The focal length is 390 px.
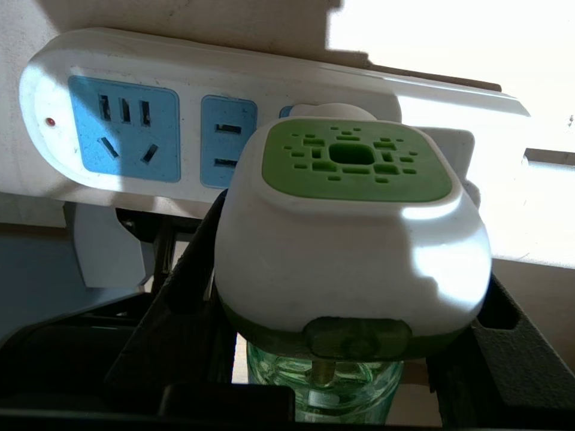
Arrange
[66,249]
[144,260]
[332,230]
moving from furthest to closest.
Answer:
1. [66,249]
2. [144,260]
3. [332,230]

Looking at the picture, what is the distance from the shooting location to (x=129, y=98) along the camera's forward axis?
133 millimetres

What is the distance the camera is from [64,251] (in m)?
1.133

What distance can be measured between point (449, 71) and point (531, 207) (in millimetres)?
75

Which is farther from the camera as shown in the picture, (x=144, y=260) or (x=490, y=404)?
(x=144, y=260)

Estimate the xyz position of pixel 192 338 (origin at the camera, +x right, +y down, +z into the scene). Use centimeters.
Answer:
(-1.9, 2.5, 7.7)

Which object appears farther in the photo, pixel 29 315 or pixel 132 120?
pixel 29 315

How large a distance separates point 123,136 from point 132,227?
777 millimetres

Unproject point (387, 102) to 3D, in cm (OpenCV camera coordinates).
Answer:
(3.4, -3.9, 13.0)

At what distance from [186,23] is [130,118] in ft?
0.128

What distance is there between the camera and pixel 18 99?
15.8 cm

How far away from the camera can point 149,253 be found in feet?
2.934

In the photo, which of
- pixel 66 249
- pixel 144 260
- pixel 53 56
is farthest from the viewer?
pixel 66 249

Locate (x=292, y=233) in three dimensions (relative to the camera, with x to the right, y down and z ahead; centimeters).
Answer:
(0.1, 0.3, 7.0)

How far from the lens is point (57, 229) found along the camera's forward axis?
118.9cm

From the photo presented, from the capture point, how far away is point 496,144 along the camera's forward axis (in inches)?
5.41

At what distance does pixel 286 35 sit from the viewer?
13.6cm

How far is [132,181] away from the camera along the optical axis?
15.3cm

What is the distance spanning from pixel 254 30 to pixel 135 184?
0.074 m

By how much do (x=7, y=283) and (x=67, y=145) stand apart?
1.146 metres

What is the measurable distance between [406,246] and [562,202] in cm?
13.9

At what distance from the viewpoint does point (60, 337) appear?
0.387 m

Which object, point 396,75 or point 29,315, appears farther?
point 29,315
